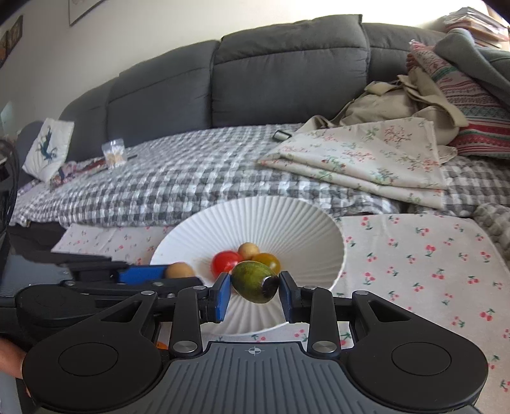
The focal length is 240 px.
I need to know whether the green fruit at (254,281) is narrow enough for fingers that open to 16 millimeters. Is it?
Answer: Nope
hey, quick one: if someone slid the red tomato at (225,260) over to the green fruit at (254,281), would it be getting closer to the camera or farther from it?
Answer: Closer
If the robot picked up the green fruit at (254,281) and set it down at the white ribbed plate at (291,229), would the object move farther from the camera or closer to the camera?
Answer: Farther
